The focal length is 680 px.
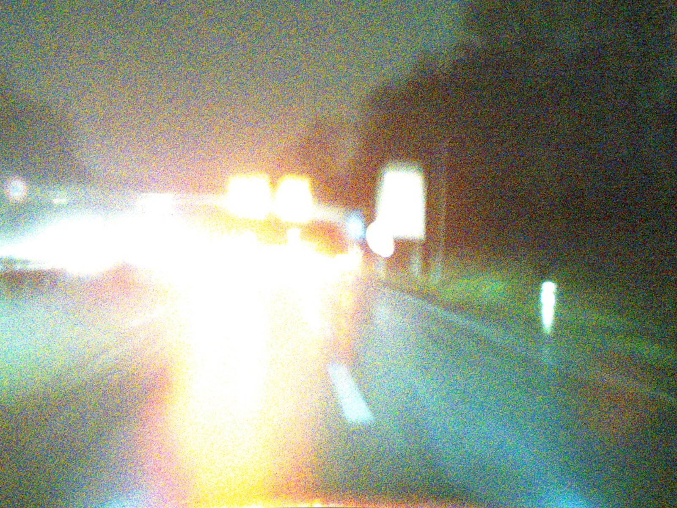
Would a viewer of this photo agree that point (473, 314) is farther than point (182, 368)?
Yes

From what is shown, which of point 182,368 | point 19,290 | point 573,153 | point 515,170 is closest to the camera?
point 182,368

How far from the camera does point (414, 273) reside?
132 feet

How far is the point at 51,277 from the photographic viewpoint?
79.5ft

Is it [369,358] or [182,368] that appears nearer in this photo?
[182,368]

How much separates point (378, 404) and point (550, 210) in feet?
76.1

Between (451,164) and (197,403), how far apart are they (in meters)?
23.5

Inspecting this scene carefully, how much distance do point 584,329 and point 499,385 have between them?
22.6ft

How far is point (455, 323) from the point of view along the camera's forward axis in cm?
1450

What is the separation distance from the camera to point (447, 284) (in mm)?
28584

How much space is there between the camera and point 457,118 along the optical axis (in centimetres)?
2708

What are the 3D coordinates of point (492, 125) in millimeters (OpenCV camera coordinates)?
(6543, -5182, 29081)

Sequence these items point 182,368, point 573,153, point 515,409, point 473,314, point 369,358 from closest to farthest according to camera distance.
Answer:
1. point 515,409
2. point 182,368
3. point 369,358
4. point 473,314
5. point 573,153

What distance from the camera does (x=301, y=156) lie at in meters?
79.7

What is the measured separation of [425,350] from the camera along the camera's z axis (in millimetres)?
10547

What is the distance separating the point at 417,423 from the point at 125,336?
704cm

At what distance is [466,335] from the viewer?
12.6 metres

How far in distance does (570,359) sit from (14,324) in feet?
66.1

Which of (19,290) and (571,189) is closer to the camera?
(571,189)

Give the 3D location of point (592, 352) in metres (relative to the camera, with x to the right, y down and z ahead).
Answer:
(3.98, 1.47, 10.81)

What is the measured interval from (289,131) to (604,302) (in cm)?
6372

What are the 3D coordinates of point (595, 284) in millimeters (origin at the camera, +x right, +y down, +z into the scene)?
(6937, 786, 18571)

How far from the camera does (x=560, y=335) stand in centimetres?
1262
